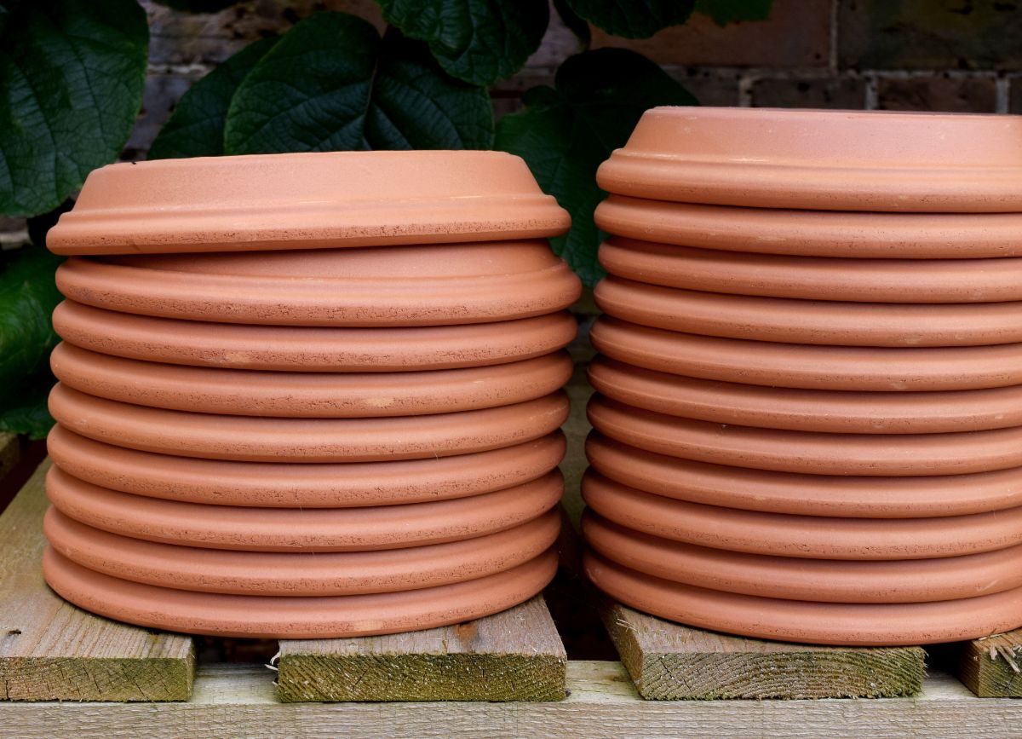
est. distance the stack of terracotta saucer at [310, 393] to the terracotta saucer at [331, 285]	3.7 cm
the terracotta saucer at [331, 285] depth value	57.7 cm
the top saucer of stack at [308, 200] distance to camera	58.0 cm
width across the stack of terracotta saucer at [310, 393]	18.6 cm
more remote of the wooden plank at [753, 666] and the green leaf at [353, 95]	the green leaf
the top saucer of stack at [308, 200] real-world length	16.8 cm
